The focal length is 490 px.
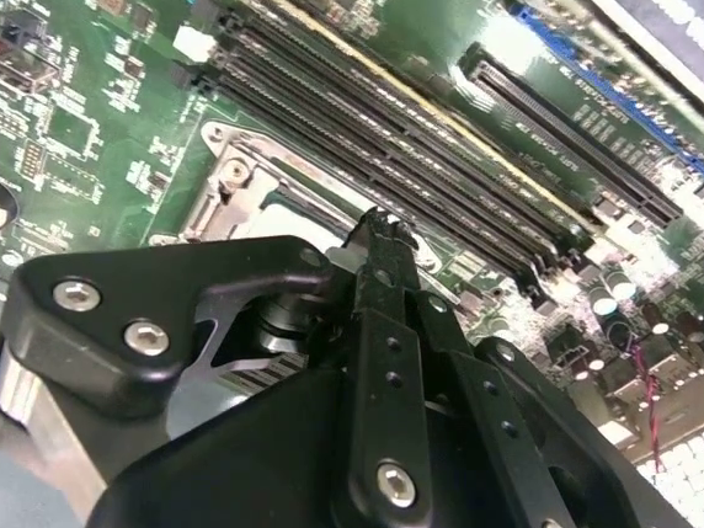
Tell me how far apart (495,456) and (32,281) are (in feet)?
0.238

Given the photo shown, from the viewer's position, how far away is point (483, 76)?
0.145 m

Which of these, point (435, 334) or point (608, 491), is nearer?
point (608, 491)

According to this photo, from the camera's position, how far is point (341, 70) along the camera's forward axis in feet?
0.501

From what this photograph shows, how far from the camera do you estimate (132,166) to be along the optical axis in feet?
0.591

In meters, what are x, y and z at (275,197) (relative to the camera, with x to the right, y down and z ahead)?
(-0.028, -0.024, 0.178)

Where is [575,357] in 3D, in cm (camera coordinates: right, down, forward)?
(9.4, 3.9, 20.5)

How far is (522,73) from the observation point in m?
0.153

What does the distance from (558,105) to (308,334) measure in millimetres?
112

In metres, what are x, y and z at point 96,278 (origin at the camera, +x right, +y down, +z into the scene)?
(-0.039, 0.002, 0.074)

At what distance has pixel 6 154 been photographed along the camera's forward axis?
0.593ft

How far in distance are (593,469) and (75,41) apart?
186 mm

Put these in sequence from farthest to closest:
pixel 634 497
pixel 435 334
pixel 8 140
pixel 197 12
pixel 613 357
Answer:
pixel 613 357
pixel 8 140
pixel 197 12
pixel 435 334
pixel 634 497

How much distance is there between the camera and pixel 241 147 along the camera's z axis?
170mm

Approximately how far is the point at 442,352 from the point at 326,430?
36 mm

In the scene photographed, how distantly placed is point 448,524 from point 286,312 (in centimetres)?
5.5

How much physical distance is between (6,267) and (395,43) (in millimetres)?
191

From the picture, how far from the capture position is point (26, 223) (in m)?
0.198

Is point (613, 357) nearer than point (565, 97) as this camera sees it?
No

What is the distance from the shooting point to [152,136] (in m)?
0.173

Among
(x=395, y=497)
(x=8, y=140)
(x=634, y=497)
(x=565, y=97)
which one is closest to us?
(x=395, y=497)

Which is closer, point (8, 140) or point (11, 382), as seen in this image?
point (11, 382)

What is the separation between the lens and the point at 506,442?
78 millimetres
